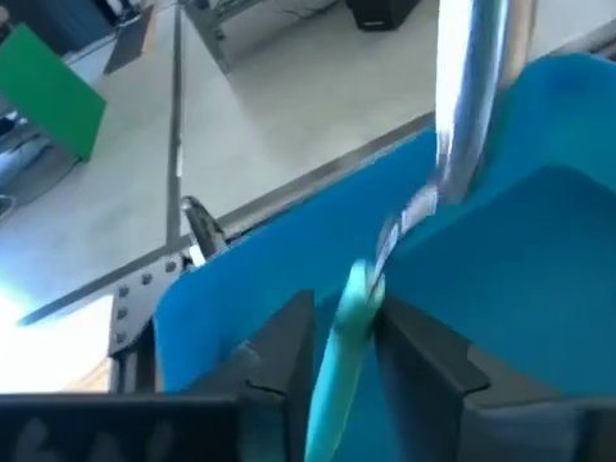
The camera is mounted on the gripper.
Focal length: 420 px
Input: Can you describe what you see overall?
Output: My dark gripper fingers are around the teal handle of a shiny metal utensil, with a blue bin or tray behind it. Beyond that are pale surfaces, some metal framing and a bright green panel on the left. The picture is somewhat blurry.
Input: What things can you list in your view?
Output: Teal-handled metal utensil, blue bin or tray, green panel, metal framing, dark box-like object, pale surfaces
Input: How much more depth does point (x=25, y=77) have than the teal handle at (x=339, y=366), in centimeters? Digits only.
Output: 241
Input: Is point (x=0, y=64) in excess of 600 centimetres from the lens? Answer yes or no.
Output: No.
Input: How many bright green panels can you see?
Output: One
